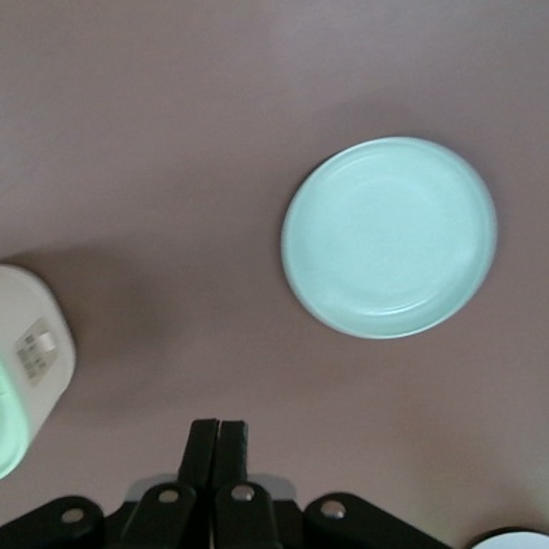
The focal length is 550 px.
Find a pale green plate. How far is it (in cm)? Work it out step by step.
Location: (388, 236)
Endpoints: (281, 238), (496, 238)
Span in pixels = 496 - 281 = 215 px
Real span ≈ 20.8 cm
Distance = focal length · real span / span in pixels = 550 · 20.8 / 215 = 53.2 cm
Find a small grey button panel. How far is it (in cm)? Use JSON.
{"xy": [40, 350], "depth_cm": 49.5}
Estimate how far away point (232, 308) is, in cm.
57.4
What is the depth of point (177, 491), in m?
0.133
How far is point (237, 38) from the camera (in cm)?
50.1
